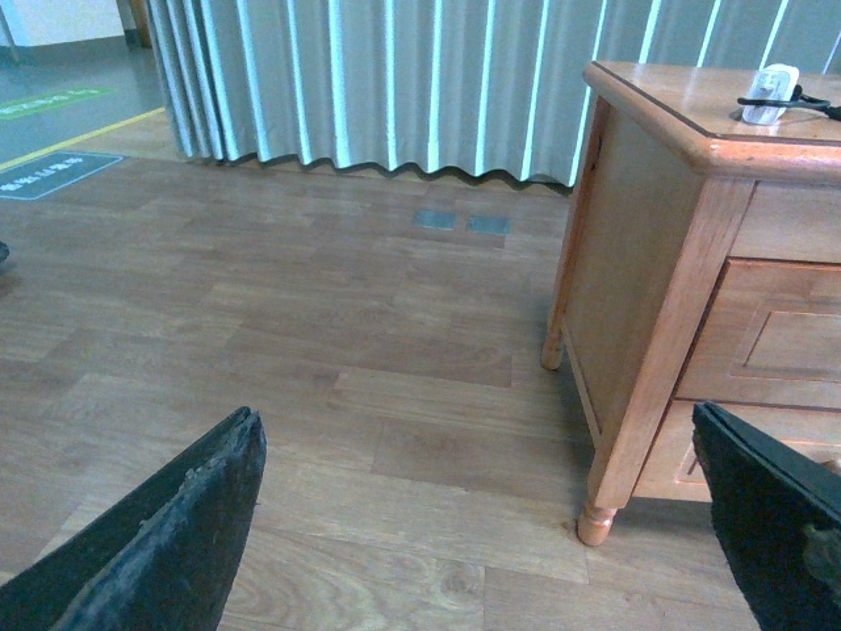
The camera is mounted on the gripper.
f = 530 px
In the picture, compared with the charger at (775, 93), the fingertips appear lower.
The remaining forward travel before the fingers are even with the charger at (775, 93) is 0.34 meters.
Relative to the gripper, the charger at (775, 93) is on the right.
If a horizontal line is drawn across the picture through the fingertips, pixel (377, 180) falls above it.
